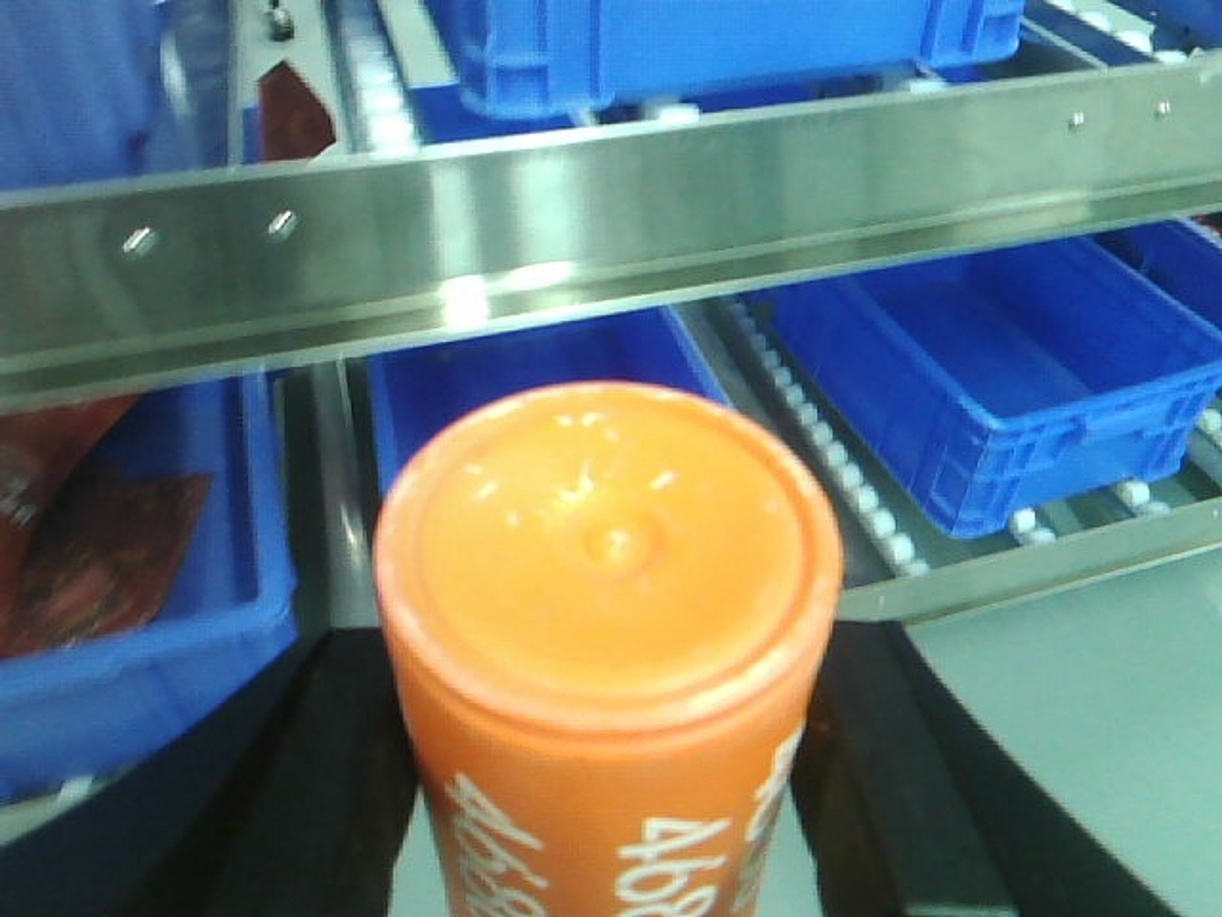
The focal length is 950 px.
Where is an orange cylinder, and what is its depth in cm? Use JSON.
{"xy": [608, 556], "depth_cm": 9.4}
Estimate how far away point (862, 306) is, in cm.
104.7
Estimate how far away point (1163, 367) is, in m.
1.093
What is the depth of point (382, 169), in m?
0.422
